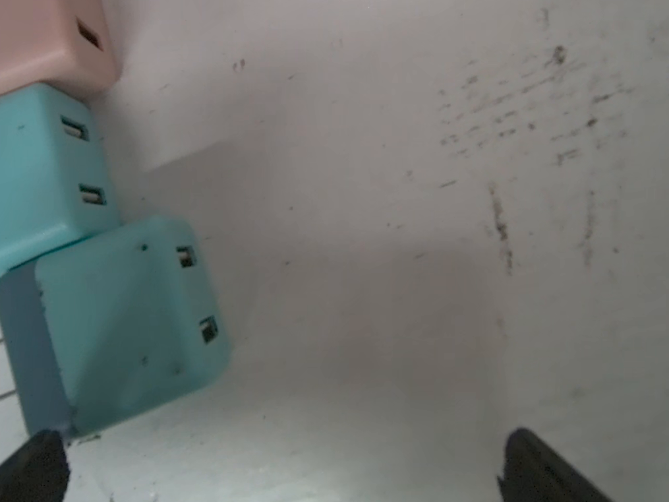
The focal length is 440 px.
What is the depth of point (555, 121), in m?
0.114
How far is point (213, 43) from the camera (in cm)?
13.0
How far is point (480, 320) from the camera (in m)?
0.113
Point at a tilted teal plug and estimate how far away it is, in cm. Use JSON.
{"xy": [118, 322], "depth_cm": 10.2}
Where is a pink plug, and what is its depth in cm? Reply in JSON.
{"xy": [10, 14], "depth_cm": 11.2}
